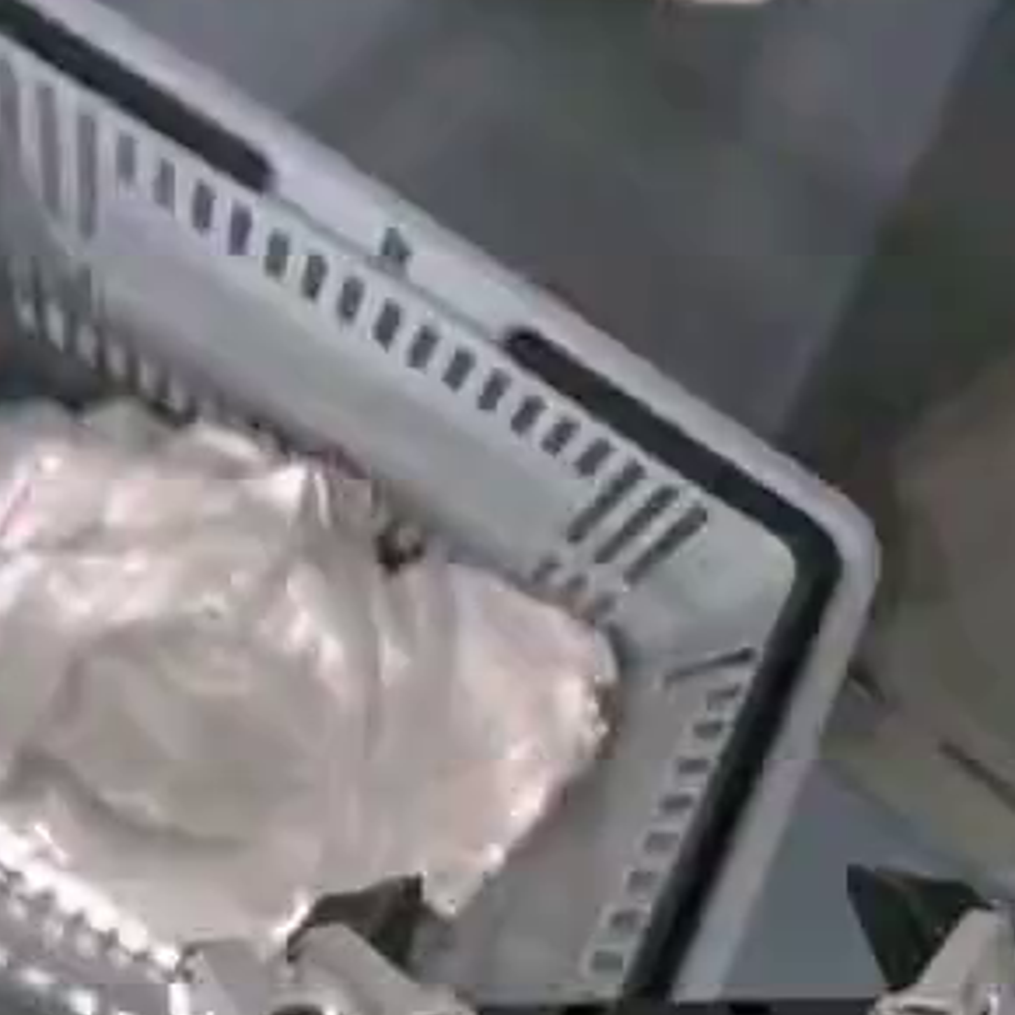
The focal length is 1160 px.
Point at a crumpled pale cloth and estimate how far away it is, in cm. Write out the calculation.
Location: (229, 677)
Edge pixels: (143, 945), (324, 475)
Size in the image = √((324 - 143)² + (945 - 475)²) = 504 px
Physical size ≈ 20.7 cm
Depth = focal length · physical size / size in the image = 1160 · 20.7 / 504 = 47.6 cm
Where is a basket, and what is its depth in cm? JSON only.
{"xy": [684, 572], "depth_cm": 46.2}
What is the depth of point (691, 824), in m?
0.394
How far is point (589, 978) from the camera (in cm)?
38.9
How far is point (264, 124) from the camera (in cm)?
37.2
